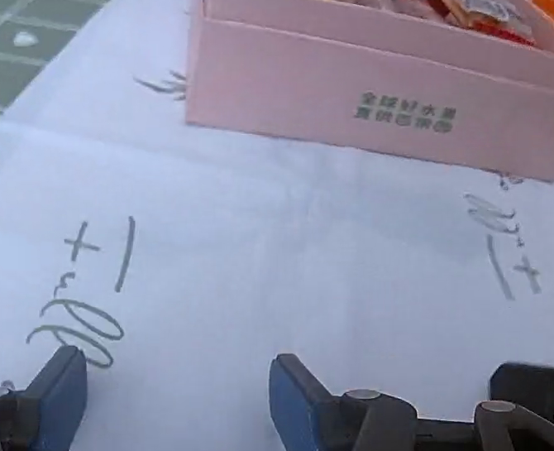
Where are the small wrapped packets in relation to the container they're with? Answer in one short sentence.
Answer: The wrapped packets are in the open container.
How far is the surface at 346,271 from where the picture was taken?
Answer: 220 mm
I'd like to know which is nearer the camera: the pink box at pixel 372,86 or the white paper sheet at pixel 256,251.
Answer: The white paper sheet
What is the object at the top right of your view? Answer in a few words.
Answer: A pink box
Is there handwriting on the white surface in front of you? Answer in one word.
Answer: Yes
